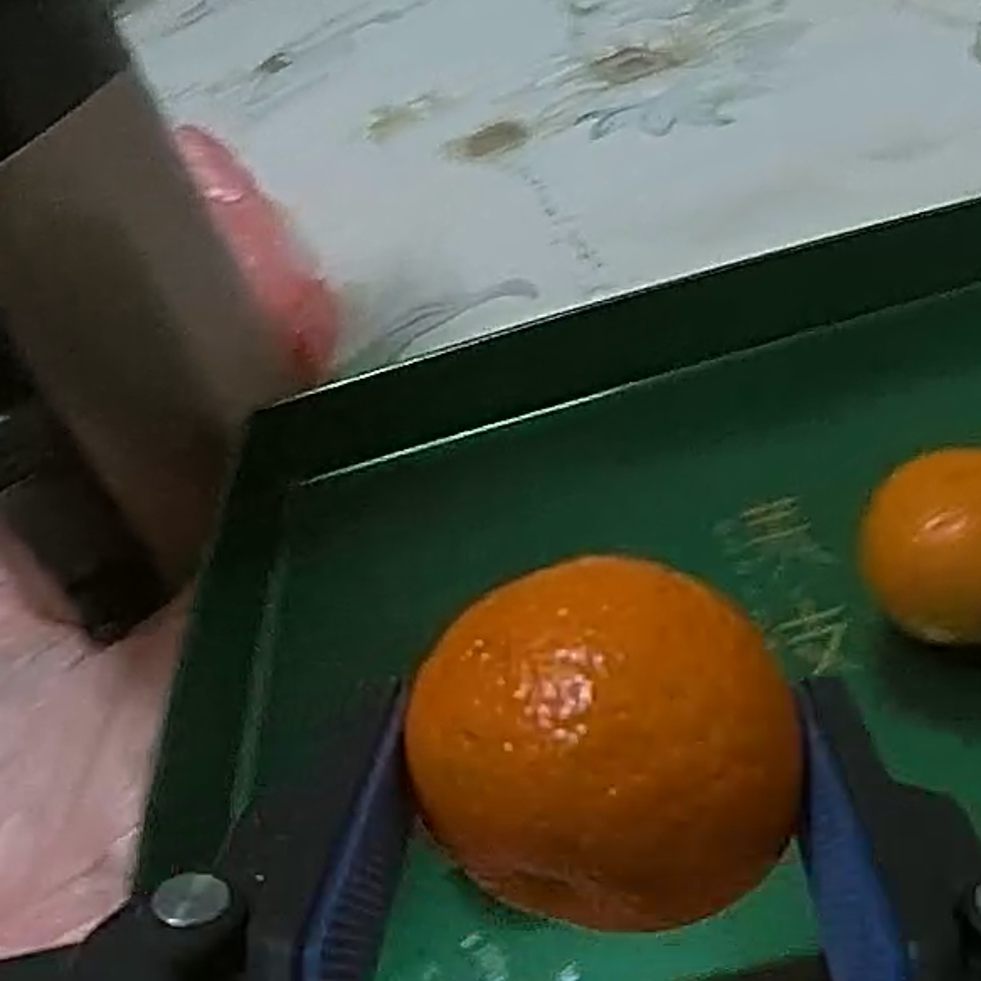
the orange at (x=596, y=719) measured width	41 mm
